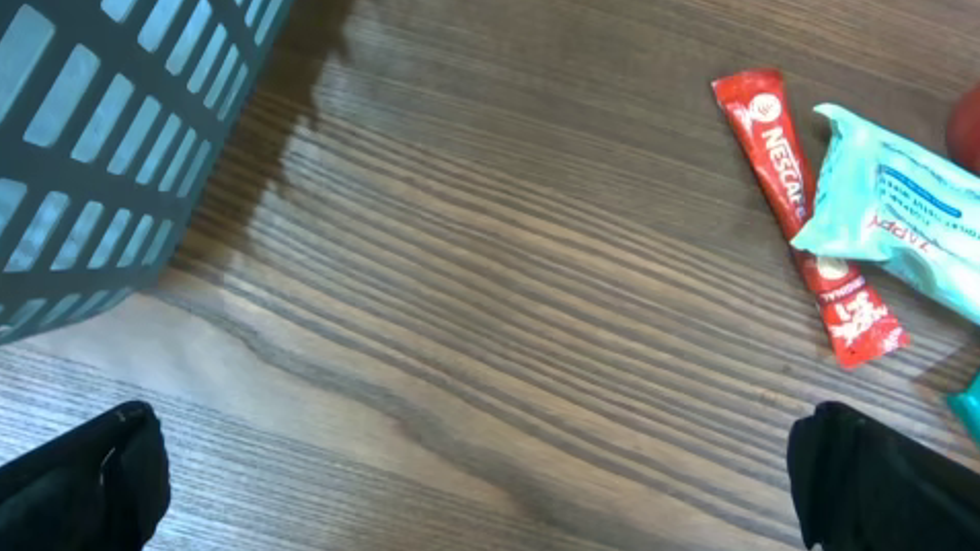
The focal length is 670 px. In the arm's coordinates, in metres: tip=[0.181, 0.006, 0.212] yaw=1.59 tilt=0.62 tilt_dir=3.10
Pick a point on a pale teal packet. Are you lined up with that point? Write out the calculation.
Pale teal packet: at (909, 210)
Spot straight below the gripper: (463, 348)
Error right in the image ≈ 0.203 m
Error up in the image ≈ 0.065 m
Image right, in the arm's axes = (cos(yaw), sin(yaw)) = (cos(1.59), sin(1.59)) = (-0.019, 1.000)
Image up, in the arm's axes = (-sin(yaw), cos(yaw)) = (-1.000, -0.019)
Move = error right · image right + error up · image up = 0.203 · (-0.019, 1.000) + 0.065 · (-1.000, -0.019) = (-0.069, 0.202) m
New position = tip + move = (0.181, 0.006) + (-0.069, 0.202) = (0.112, 0.208) m
Distance to move = √((-0.069)² + 0.202²) = 0.213 m
Lined up (within 0.02 m)? 0.213 ≥ 0.02, so no
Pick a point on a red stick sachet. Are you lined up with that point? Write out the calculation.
Red stick sachet: at (775, 167)
Spot straight below the gripper: (463, 348)
Error right in the image ≈ 0.153 m
Error up in the image ≈ 0.089 m
Image right, in the arm's axes = (cos(yaw), sin(yaw)) = (cos(1.59), sin(1.59)) = (-0.019, 1.000)
Image up, in the arm's axes = (-sin(yaw), cos(yaw)) = (-1.000, -0.019)
Move = error right · image right + error up · image up = 0.153 · (-0.019, 1.000) + 0.089 · (-1.000, -0.019) = (-0.092, 0.151) m
New position = tip + move = (0.181, 0.006) + (-0.092, 0.151) = (0.089, 0.157) m
Distance to move = √((-0.092)² + 0.151²) = 0.177 m
Lined up (within 0.02 m)? 0.177 ≥ 0.02, so no
